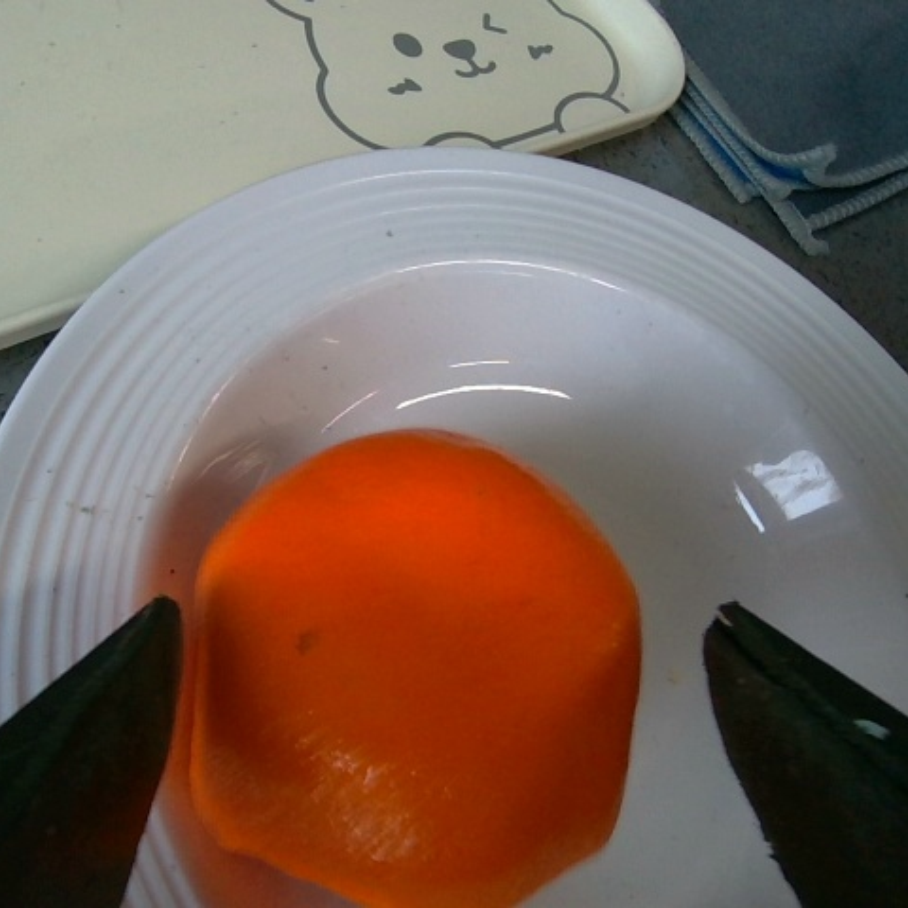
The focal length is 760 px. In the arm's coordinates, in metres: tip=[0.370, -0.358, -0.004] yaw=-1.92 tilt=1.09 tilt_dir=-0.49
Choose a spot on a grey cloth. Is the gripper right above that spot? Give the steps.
Grey cloth: at (821, 104)
Spot straight below the gripper: (435, 623)
Offset right in the image ≈ 0.156 m
Offset up in the image ≈ 0.208 m
Image right, in the arm's axes = (cos(yaw), sin(yaw)) = (cos(-1.92), sin(-1.92)) = (-0.342, -0.940)
Image up, in the arm's axes = (-sin(yaw), cos(yaw)) = (0.940, -0.342)
Move = offset right × image right + offset up × image up = 0.156 × (-0.342, -0.940) + 0.208 × (0.940, -0.342) = (0.142, -0.218) m
New position = tip + move = (0.370, -0.358) + (0.142, -0.218) = (0.512, -0.576) m
Distance to move = √(0.142² + (-0.218)²) = 0.260 m
Lined up (within 0.02 m)? 0.260 ≥ 0.02, so no
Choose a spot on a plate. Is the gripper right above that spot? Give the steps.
Plate: at (545, 307)
Spot straight below the gripper: (435, 623)
Offset right in the image ≈ 0.038 m
Offset up in the image ≈ 0.086 m
Image right, in the arm's axes = (cos(yaw), sin(yaw)) = (cos(-1.92), sin(-1.92)) = (-0.342, -0.940)
Image up, in the arm's axes = (-sin(yaw), cos(yaw)) = (0.940, -0.342)
Move = offset right × image right + offset up × image up = 0.038 × (-0.342, -0.940) + 0.086 × (0.940, -0.342) = (0.068, -0.065) m
New position = tip + move = (0.370, -0.358) + (0.068, -0.065) = (0.438, -0.423) m
Distance to move = √(0.068² + (-0.065)²) = 0.094 m
Lined up (within 0.02 m)? 0.094 ≥ 0.02, so no
